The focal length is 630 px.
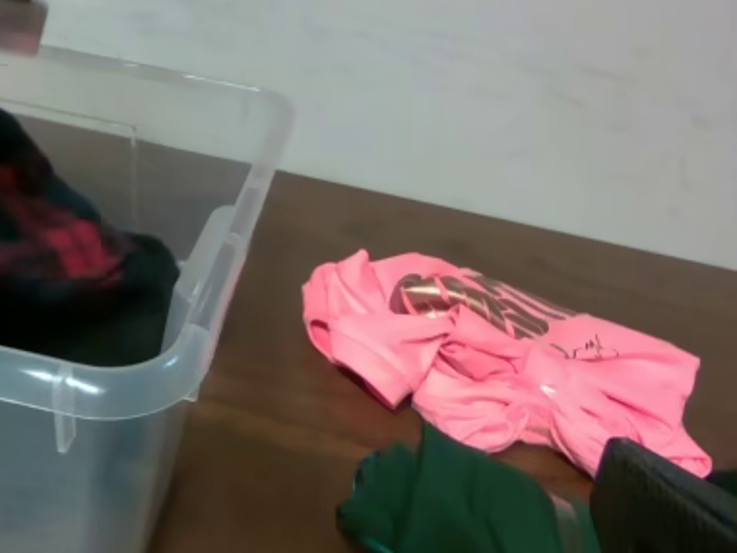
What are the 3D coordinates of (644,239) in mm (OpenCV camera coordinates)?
(266, -37, 653)

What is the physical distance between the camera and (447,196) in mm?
630

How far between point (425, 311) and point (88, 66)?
9.82 inches

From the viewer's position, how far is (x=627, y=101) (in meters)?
0.59

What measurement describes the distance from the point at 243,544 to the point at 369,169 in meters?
0.41

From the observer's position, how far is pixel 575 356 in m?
0.38

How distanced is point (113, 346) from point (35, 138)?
201 millimetres

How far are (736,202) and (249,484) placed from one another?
21.50 inches

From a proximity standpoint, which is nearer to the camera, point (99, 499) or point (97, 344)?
point (99, 499)

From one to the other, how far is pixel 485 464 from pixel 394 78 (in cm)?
39.6

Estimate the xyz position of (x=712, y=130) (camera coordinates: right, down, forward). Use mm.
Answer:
(303, -131, 601)

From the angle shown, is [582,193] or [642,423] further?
[582,193]

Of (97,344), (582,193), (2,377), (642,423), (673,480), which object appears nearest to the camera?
(673,480)

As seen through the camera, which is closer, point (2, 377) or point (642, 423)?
point (2, 377)

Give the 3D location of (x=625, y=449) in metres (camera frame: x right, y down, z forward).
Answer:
(0.036, 0.024, 0.095)

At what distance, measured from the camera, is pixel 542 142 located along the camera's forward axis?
0.60 metres

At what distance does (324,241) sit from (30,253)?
0.967 ft

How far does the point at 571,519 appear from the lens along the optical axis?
0.907ft

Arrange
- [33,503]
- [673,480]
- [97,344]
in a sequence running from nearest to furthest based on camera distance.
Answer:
1. [673,480]
2. [33,503]
3. [97,344]

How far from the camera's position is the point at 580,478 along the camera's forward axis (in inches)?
14.08

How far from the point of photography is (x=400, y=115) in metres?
0.59

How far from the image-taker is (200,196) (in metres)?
0.39

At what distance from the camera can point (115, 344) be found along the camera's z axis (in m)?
0.25
